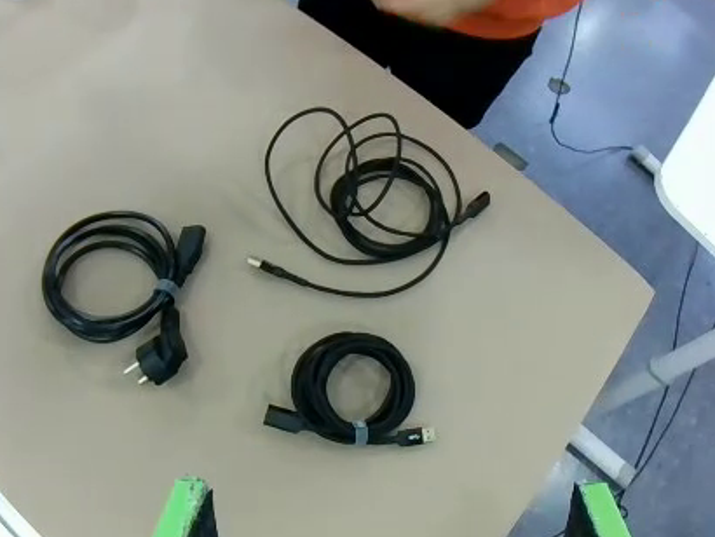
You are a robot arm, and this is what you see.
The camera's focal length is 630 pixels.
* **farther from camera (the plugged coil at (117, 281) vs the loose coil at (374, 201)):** the loose coil
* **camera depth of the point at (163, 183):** 0.605 m
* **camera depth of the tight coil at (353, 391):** 0.551 m
